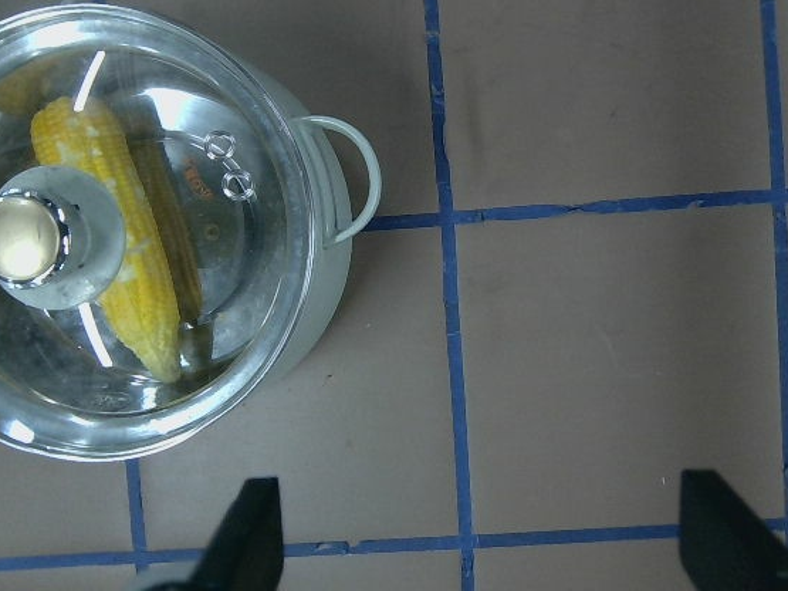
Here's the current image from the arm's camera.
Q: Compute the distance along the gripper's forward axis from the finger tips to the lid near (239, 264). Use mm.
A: 282 mm
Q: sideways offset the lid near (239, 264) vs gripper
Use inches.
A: left 5.5 in
